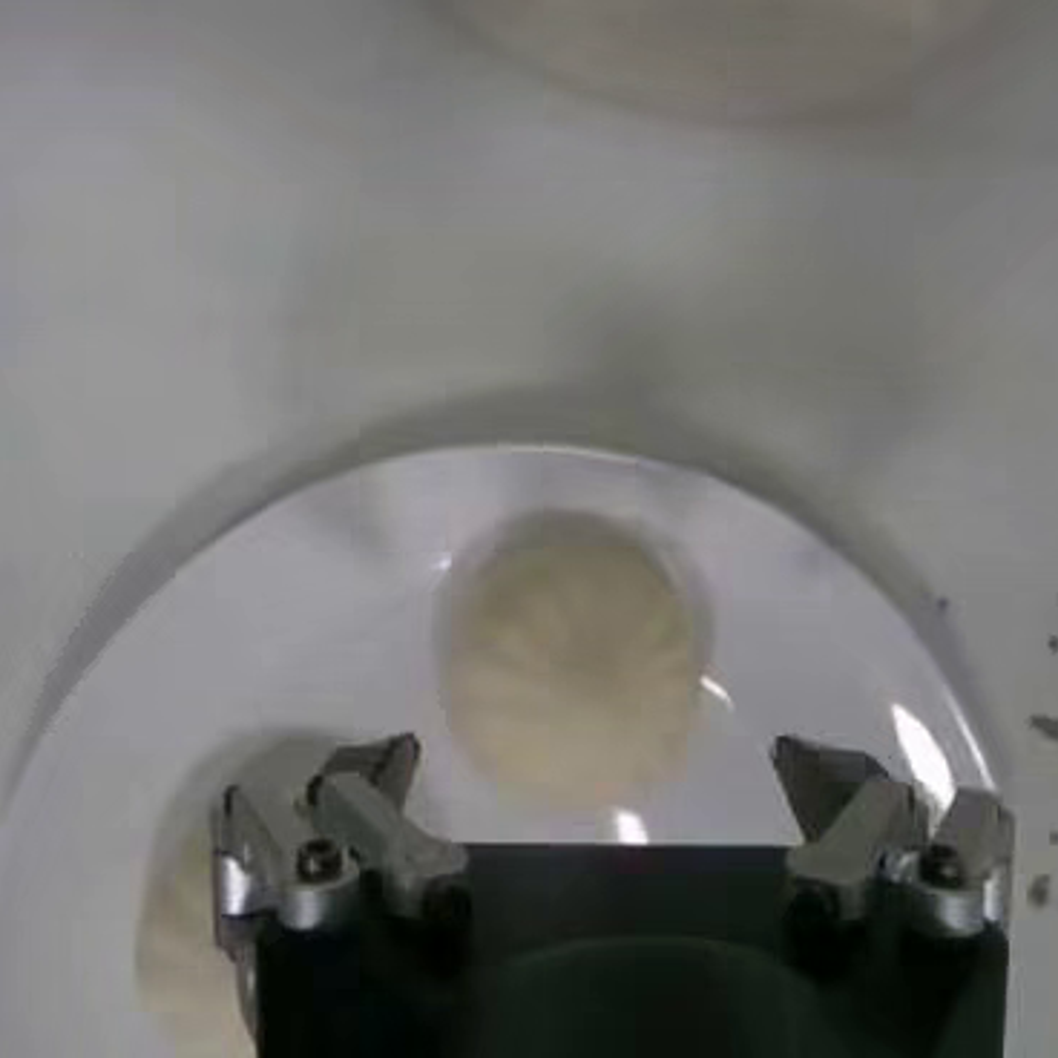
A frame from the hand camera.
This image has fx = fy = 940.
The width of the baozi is 8.5 centimetres.
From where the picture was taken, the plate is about 29.1 centimetres away.
